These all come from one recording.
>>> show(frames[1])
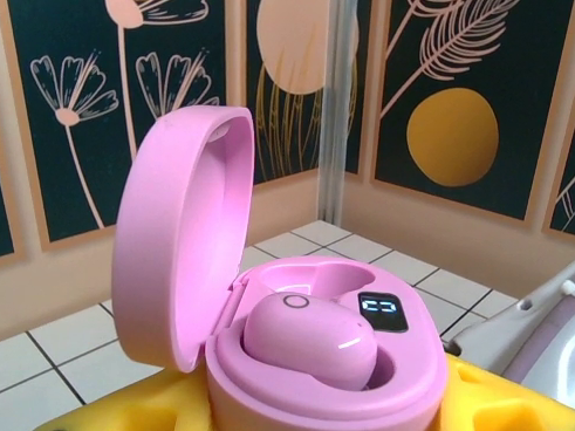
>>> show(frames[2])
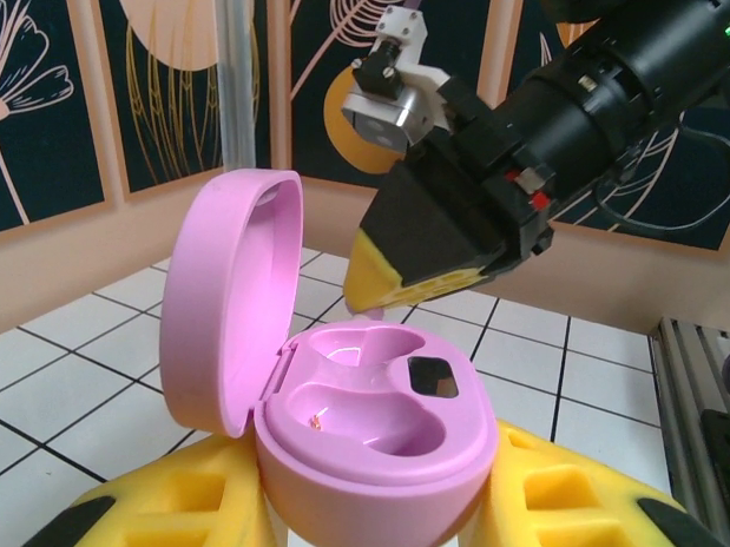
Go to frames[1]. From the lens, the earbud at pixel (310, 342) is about seven centimetres away.
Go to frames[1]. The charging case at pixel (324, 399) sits six centimetres from the camera.
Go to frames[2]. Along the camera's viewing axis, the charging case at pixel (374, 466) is six centimetres out.
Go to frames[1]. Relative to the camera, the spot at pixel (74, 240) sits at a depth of sixty-six centimetres.
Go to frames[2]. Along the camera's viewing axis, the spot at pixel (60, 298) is sixty-one centimetres out.
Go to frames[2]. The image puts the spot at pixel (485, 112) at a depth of eighteen centimetres.
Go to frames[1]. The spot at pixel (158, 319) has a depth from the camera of six centimetres.
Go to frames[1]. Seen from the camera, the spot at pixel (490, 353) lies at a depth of nineteen centimetres.
